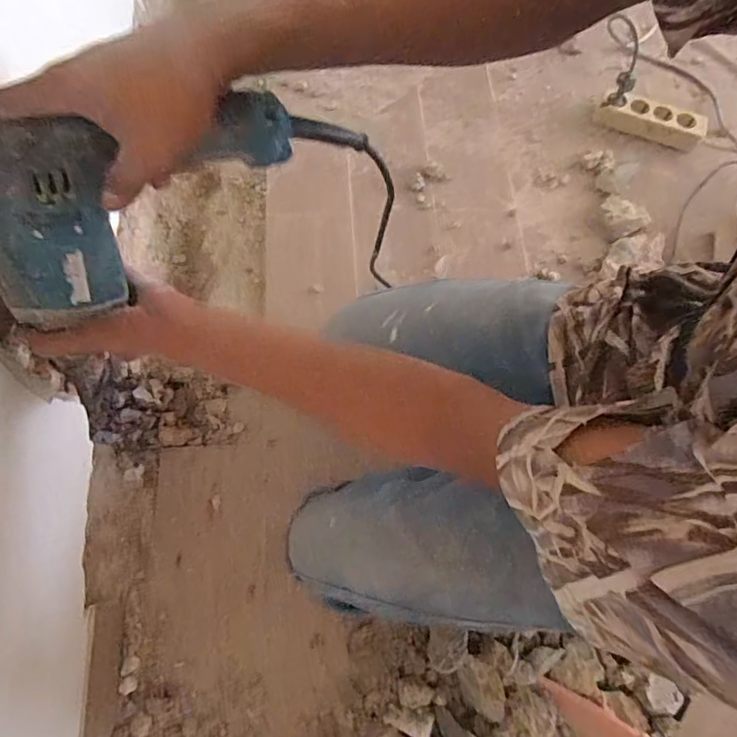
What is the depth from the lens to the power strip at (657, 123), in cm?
99.2
